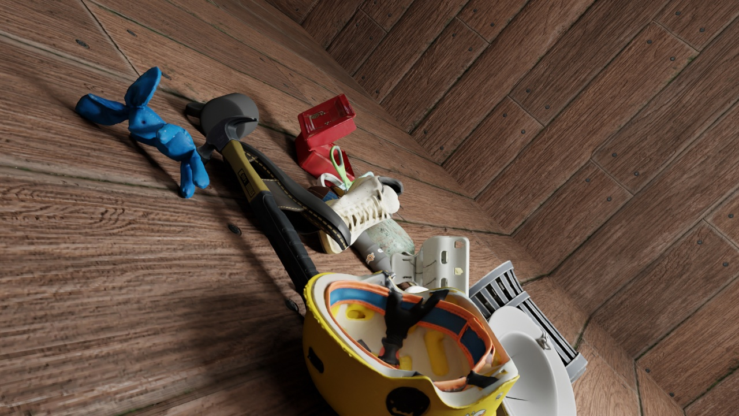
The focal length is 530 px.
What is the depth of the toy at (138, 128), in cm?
66.2
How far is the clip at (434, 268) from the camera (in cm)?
96.5
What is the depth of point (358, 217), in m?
0.87
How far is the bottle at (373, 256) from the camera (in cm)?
95.4
